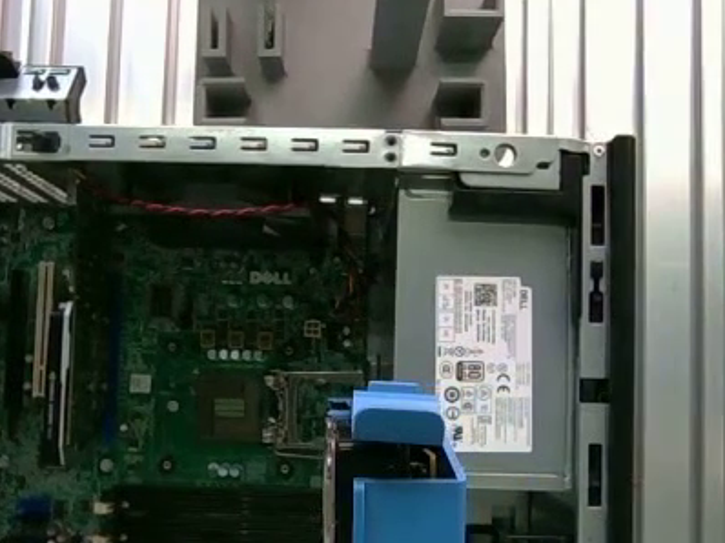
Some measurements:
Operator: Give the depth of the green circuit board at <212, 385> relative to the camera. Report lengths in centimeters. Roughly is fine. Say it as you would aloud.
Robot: Forty-five centimetres
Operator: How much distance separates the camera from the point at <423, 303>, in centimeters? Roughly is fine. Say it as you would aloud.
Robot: Thirty-two centimetres
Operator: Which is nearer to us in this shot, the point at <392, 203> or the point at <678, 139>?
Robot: The point at <392, 203>
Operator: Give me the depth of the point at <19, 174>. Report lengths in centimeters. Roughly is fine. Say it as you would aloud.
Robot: Thirty-nine centimetres
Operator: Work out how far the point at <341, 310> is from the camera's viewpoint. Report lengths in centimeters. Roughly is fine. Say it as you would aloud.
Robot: Forty-six centimetres
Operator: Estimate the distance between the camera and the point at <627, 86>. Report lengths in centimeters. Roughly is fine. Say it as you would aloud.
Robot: Fifty-one centimetres
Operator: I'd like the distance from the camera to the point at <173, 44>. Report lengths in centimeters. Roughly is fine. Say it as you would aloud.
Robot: Fifty centimetres
